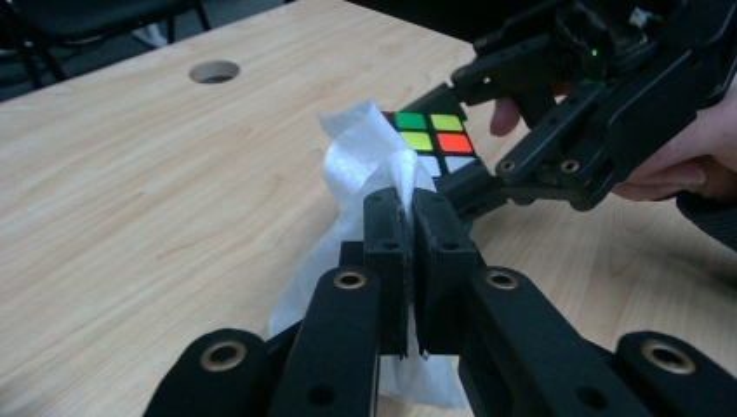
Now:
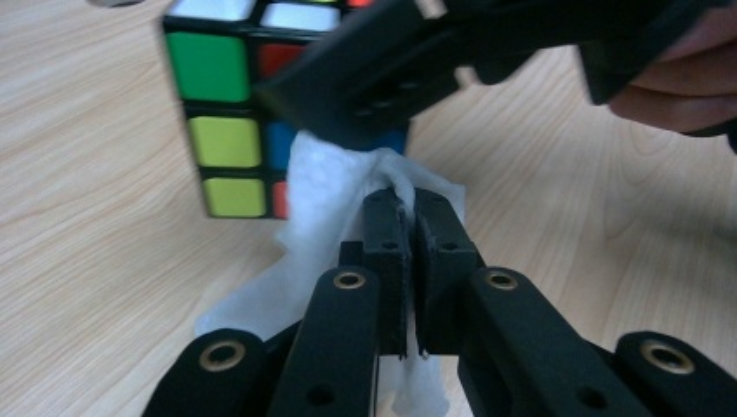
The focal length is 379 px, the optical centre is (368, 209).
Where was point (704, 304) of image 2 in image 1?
[690, 327]
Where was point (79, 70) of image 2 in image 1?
[194, 136]
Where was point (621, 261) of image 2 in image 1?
[624, 293]
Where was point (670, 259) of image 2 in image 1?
[662, 292]
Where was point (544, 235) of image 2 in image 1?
[563, 271]
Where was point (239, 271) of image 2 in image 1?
hidden
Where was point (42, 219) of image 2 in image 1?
[188, 252]
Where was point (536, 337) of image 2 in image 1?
on the gripper
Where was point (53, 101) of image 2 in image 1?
[179, 161]
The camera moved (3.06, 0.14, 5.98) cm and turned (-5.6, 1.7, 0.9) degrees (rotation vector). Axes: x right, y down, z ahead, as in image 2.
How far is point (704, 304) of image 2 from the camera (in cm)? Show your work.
Same point in image 1: (690, 327)
Lens distortion: small
Without the rotation = (690, 327) rotated by (5.6, -1.7, -0.9) degrees = (665, 280)
Shift in x = 665 - 704 = -39 px
Pixels from centre = 665 - 368 = 297 px
Depth = (focal length * move right - pixels from centre * move ahead) / shift = (379 * 3.06 - 297 * 5.98) / (-39) = (1159.74 - 1776.06) / (-39) = -616.32 / (-39) = 15.8 cm
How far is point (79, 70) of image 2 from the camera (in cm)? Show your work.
Same point in image 1: (194, 136)
Lens distortion: small
Without the rotation = (194, 136) rotated by (5.6, -1.7, -0.9) degrees = (174, 98)
Shift in x = 174 - 79 = 95 px
Pixels from centre = 174 - 368 = -194 px
Depth = (focal length * move right - pixels from centre * move ahead) / shift = (379 * 3.06 - (-194) * 5.98) / 95 = (1159.74 - (-1160.12)) / 95 = 2319.86 / 95 = 24.4 cm
